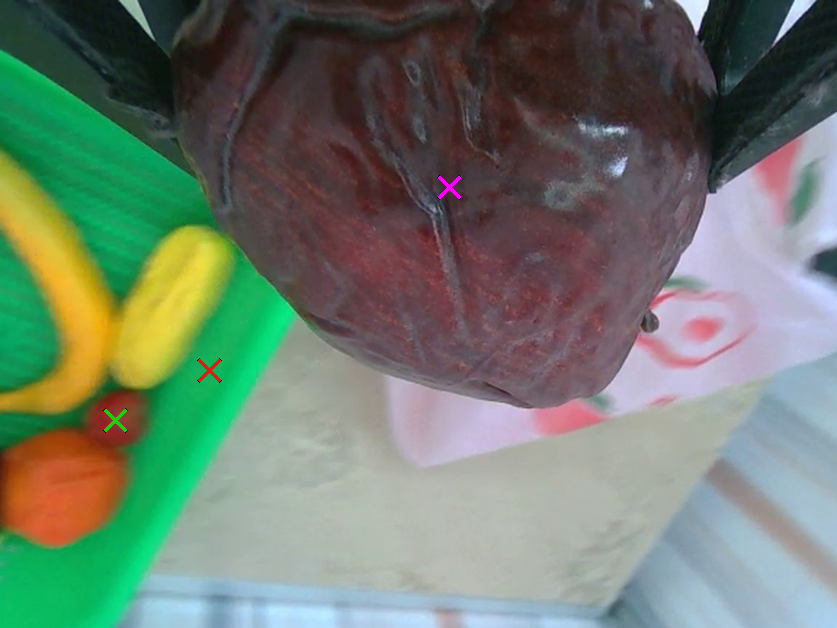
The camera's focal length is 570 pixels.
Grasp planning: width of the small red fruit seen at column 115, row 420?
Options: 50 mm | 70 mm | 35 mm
35 mm

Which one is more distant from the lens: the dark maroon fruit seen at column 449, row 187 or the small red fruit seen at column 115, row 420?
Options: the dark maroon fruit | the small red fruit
the small red fruit

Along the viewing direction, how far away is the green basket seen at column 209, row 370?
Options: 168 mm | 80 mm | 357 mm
357 mm

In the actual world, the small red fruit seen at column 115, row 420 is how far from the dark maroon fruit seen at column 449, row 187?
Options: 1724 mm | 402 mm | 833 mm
402 mm

